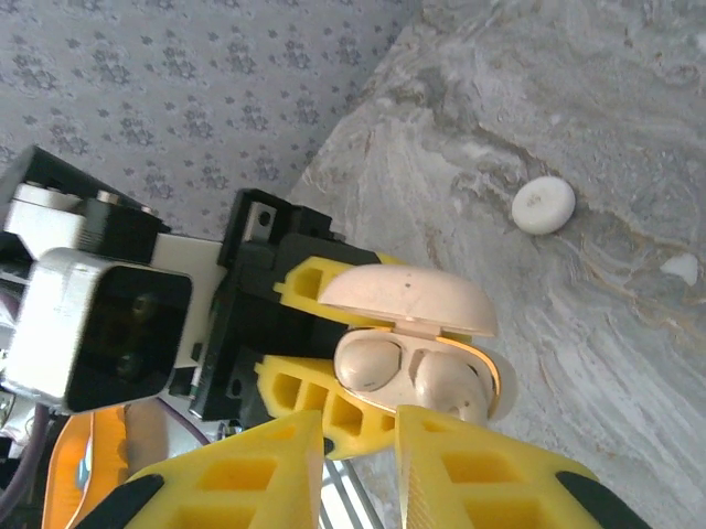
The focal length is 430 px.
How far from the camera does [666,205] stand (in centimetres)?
29.5

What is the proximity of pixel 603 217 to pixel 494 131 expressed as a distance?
6.22 inches

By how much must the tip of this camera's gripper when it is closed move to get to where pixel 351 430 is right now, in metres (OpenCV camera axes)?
(-0.002, 0.018, 0.044)

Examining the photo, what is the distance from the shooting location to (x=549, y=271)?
33.7 cm

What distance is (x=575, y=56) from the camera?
1.319 feet

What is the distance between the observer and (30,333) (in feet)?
0.424

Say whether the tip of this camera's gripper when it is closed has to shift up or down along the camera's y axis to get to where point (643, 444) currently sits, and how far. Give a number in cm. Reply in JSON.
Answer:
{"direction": "down", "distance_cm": 7.1}

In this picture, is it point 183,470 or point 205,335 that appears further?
point 205,335

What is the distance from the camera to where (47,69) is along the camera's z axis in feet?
1.785

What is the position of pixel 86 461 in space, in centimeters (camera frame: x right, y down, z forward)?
(-48.8, 35.8, 77.6)

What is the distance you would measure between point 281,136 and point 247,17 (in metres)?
0.177

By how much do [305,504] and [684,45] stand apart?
427mm

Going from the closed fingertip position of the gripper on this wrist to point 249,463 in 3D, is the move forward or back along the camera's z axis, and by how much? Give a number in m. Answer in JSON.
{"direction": "back", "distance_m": 0.022}

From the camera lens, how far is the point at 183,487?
0.061m

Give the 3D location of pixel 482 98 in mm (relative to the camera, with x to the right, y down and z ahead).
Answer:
(141, -183, 470)

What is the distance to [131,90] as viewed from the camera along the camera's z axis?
0.593 m

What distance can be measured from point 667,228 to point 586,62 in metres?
0.191

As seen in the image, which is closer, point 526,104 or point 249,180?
point 526,104

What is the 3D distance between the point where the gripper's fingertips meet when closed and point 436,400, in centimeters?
2.9

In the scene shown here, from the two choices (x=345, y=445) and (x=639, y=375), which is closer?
(x=345, y=445)

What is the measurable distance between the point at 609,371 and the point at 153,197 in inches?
25.43

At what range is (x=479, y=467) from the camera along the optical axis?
7.2 centimetres

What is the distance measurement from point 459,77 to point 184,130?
404 millimetres

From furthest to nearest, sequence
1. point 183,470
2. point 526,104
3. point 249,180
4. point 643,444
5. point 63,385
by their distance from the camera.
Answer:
point 249,180
point 526,104
point 643,444
point 63,385
point 183,470

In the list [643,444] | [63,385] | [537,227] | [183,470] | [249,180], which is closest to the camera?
[183,470]

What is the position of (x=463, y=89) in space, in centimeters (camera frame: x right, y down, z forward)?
(12.7, -20.4, 49.8)

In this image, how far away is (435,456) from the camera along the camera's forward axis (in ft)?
0.224
